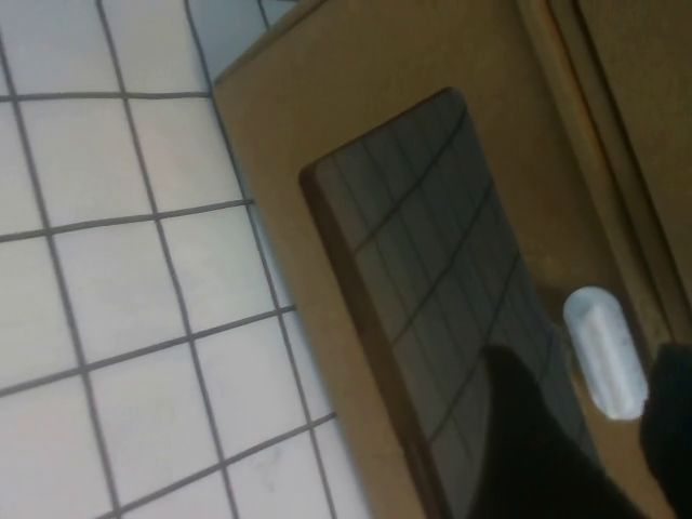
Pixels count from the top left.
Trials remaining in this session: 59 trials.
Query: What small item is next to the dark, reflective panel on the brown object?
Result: A white oblong piece with rounded ends
Query: Please give distance of the surface at column 107, row 149 from the handle at pixel column 606, row 351. A rough figure will do.
Result: about 8 inches
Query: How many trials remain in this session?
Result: There are 59 trials remaining in this session.
Query: How much extra distance from the camera does the surface at column 407, row 415 have compared with the surface at column 545, row 31? A rough figure will do.
Result: about 3 inches
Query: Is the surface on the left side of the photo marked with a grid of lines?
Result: Yes, that surface is marked with a grid of lines.
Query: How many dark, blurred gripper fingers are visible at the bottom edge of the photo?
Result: Two dark gripper fingers are visible.
Query: Quick one: the surface at column 331, row 249 or the handle at pixel column 606, row 351, which is farther out from the camera?
Result: the surface at column 331, row 249
